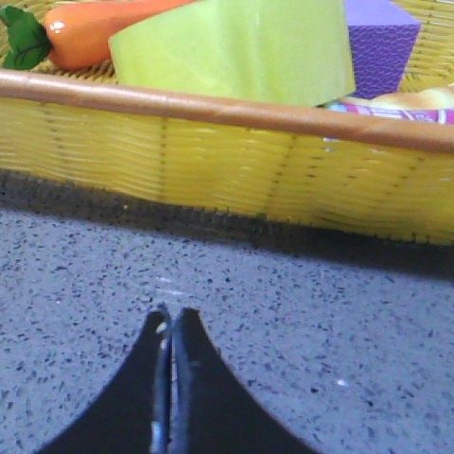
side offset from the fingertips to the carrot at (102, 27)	0.044 m to the left
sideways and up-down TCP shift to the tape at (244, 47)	0.029 m to the right; 0.069 m up
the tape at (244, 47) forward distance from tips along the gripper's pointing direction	0.090 m
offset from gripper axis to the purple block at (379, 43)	0.129 m to the right; 0.070 m up
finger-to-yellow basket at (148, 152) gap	0.089 m
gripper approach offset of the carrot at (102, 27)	0.243 m
